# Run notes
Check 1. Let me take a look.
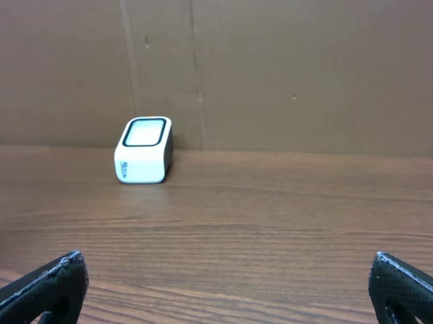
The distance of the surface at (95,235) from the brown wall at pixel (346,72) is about 51.7 centimetres.
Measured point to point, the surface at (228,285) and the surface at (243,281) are 1.6 centimetres apart.
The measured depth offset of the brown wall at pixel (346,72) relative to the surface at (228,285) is 22.4 centimetres.
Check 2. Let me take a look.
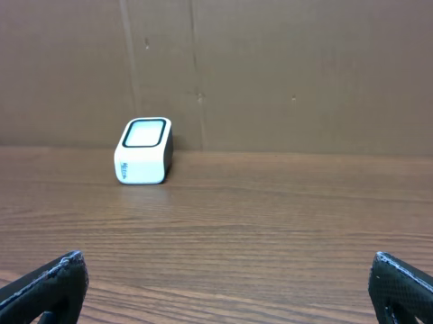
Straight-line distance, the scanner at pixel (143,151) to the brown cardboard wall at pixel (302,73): 33.7 centimetres.
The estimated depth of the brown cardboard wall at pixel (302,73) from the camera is 56.4 centimetres.
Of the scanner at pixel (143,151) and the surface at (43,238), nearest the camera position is the surface at (43,238).
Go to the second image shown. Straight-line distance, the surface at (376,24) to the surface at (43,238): 63.9 centimetres.
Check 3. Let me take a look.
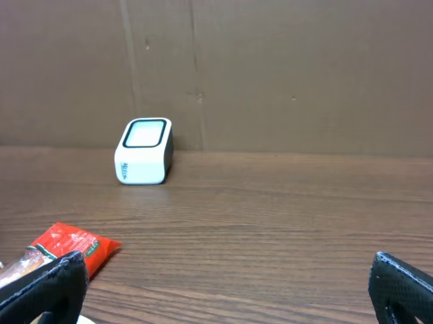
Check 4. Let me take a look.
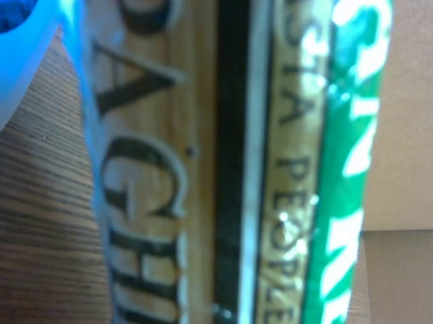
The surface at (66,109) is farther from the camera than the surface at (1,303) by 3.2 centimetres.
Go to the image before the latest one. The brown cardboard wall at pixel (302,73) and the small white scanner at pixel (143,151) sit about 33.7 centimetres from each other.
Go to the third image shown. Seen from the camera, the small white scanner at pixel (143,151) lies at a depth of 52.9 centimetres.
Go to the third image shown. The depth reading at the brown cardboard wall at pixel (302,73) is 56.4 centimetres.
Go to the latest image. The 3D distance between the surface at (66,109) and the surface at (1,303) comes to 8.8 centimetres.
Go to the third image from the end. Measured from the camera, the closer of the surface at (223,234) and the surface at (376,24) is the surface at (223,234).
